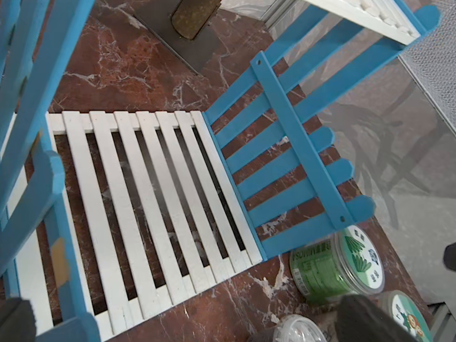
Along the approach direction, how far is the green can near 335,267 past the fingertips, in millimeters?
219 mm more.
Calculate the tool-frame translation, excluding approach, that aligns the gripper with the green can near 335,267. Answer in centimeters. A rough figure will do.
Move the gripper 19 cm to the right and 23 cm down.
